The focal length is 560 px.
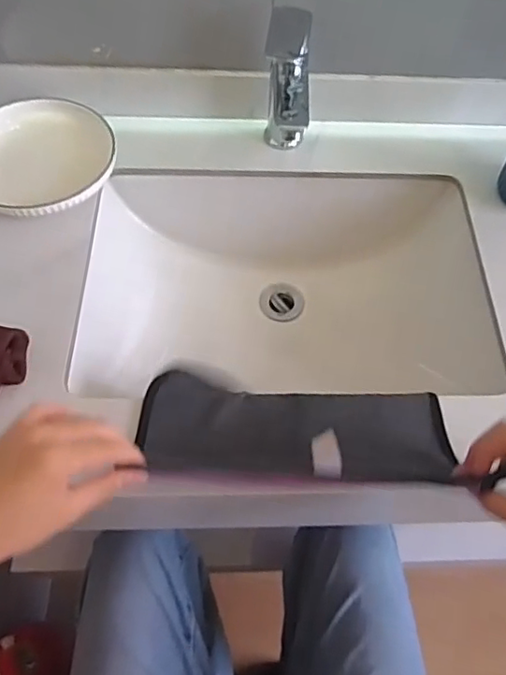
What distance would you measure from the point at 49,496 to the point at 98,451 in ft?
0.145

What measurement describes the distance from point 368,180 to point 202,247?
0.238 meters

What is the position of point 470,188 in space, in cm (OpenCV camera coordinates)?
(27.0, -18.5, 68.0)

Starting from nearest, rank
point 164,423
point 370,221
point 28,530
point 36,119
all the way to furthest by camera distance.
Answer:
point 28,530, point 164,423, point 36,119, point 370,221

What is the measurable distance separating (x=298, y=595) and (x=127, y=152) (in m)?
0.599

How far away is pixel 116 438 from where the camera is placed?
430mm

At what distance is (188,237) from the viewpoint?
74.3 centimetres

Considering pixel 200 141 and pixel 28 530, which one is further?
pixel 200 141

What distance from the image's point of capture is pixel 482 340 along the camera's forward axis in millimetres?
591

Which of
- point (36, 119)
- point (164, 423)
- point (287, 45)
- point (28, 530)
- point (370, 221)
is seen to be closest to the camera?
point (28, 530)

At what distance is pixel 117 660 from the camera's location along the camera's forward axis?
658 millimetres

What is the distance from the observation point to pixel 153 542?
29.58 inches

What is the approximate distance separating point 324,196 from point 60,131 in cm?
34.0

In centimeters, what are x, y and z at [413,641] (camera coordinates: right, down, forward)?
(19.7, 37.1, 67.9)

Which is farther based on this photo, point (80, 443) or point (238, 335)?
point (238, 335)

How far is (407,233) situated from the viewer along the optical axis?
0.742 m

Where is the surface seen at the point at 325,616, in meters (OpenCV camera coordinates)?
(0.089, 0.337, 0.679)

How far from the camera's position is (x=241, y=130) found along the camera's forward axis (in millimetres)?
716

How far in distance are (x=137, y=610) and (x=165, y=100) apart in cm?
64.1

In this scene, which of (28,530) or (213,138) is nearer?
(28,530)

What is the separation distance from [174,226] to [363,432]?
0.377 metres

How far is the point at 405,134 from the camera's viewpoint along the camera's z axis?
70.5cm

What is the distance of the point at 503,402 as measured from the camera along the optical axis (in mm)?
548
